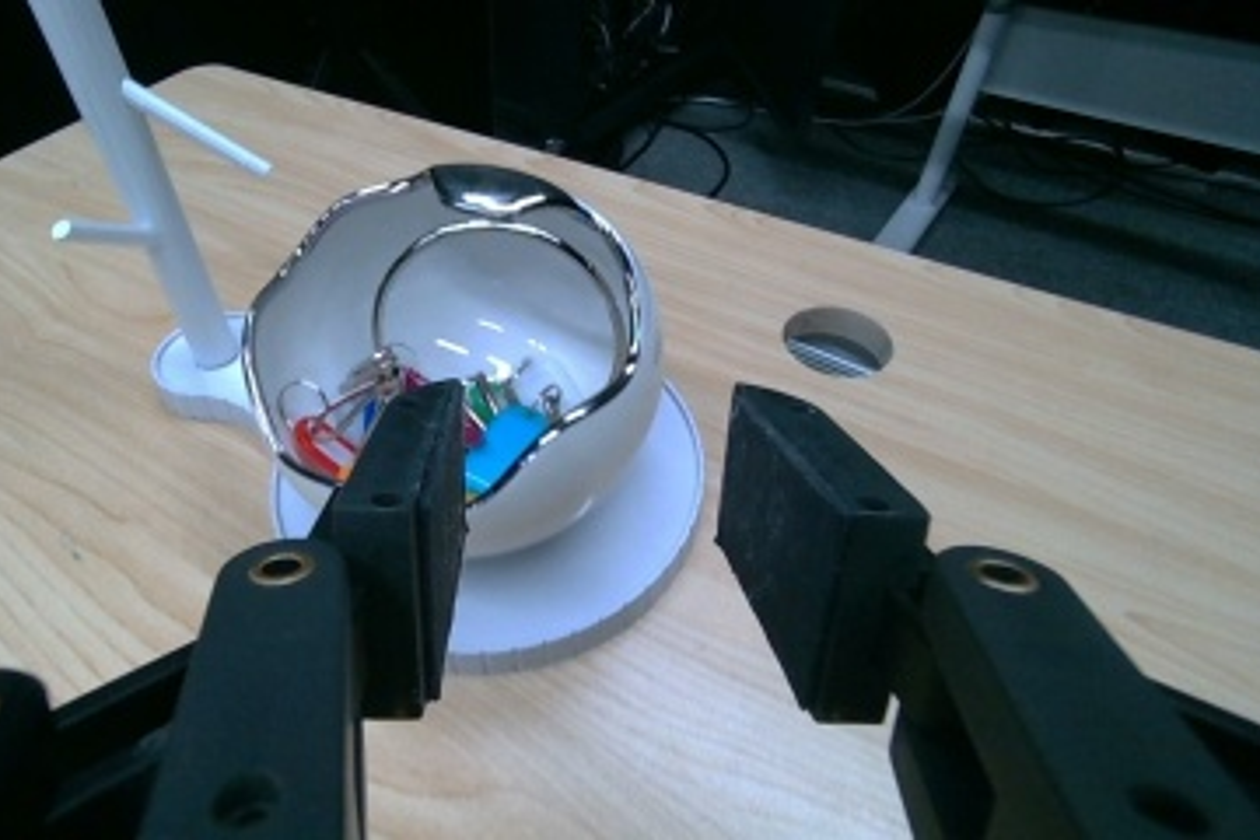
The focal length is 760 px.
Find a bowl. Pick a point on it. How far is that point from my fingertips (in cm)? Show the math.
Where the fingertips would meet: at (594, 464), depth ≈ 11.2 cm
Bowl: at (460, 278), depth ≈ 29.2 cm
Forward = object depth - fingertip depth = 29.2 - 11.2 = 18.0 cm
Right of the fingertips ≈ -3.7 cm
Down from the fingertips ≈ -6.1 cm
Total distance = sqrt(forward^2 + right^2 + down^2) = sqrt(18.0^2 + (-3.7)^2 + (-6.1)^2) = 19.4 cm
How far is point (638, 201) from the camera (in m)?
0.443
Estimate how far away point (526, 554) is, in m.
0.267
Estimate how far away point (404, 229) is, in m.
0.273
